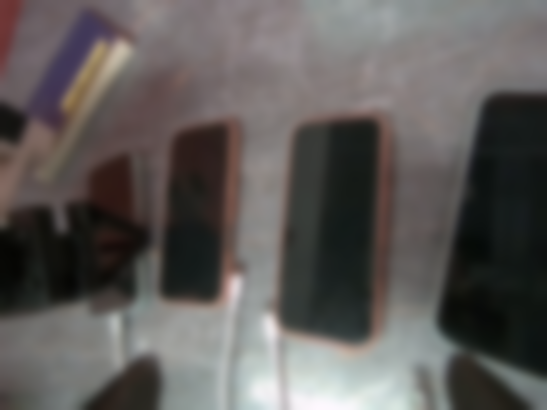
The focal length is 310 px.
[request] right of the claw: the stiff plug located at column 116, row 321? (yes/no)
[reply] no
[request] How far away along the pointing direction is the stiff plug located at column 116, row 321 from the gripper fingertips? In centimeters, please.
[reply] 14.6 cm
